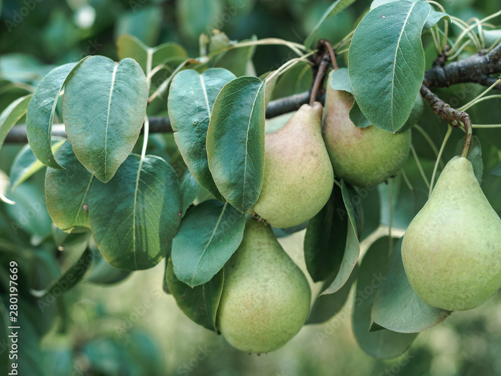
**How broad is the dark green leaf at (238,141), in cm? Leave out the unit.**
3.6

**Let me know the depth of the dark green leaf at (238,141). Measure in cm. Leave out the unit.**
41.4

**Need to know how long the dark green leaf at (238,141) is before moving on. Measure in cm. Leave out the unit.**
8.2

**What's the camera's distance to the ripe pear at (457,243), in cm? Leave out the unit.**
38.3

